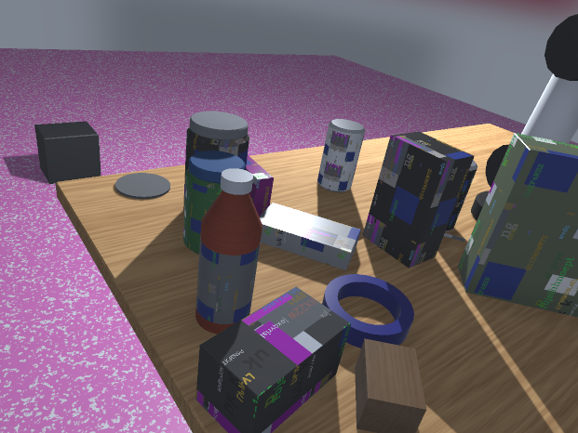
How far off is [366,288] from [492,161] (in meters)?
0.384

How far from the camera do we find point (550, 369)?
0.511 metres

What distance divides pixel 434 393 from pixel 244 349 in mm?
214

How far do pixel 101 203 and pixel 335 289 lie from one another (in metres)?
0.379

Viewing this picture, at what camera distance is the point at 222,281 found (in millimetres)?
443

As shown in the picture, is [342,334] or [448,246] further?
[448,246]

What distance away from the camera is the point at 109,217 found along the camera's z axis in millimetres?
641

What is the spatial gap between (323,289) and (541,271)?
285mm

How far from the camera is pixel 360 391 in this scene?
418 millimetres

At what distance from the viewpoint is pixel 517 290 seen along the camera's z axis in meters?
0.602

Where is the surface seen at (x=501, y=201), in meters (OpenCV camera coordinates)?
(0.266, -0.019, 0.562)

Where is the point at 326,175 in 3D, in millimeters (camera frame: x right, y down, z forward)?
(68, -76, 819)

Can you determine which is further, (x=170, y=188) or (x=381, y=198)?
(x=170, y=188)

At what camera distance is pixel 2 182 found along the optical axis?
207.5cm

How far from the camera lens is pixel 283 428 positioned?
0.394m

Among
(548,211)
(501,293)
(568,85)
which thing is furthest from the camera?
(568,85)

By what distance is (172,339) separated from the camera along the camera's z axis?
18.22 inches
